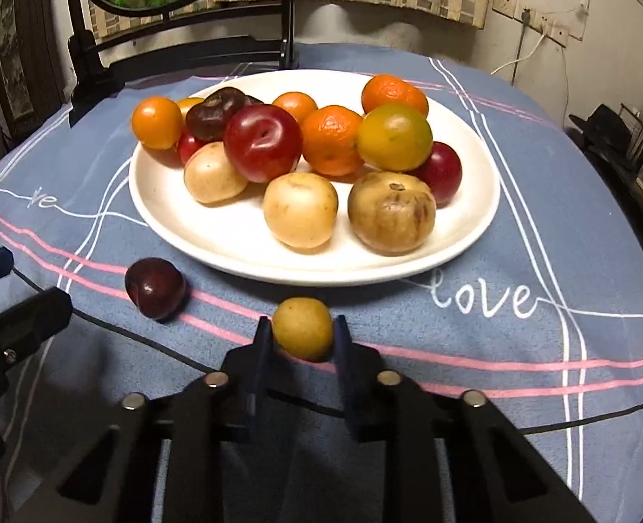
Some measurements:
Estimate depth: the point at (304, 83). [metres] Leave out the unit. 0.247
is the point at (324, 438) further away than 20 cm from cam Nope
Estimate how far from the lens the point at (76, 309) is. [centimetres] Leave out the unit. 12.0
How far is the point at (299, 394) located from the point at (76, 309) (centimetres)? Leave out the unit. 13.6
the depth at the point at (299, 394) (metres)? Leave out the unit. 0.111
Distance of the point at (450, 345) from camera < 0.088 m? Nope
